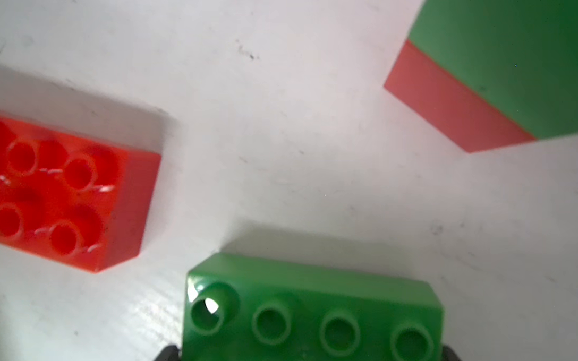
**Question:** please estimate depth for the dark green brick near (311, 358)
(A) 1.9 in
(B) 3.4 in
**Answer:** (B)

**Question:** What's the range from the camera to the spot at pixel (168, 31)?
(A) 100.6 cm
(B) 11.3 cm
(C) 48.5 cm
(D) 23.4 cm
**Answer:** (B)

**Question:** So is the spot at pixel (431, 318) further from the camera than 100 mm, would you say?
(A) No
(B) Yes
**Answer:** (A)

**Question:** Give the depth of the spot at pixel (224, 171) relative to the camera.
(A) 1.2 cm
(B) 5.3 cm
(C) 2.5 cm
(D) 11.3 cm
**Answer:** (D)

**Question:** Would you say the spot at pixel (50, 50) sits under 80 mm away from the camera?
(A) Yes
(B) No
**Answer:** (B)

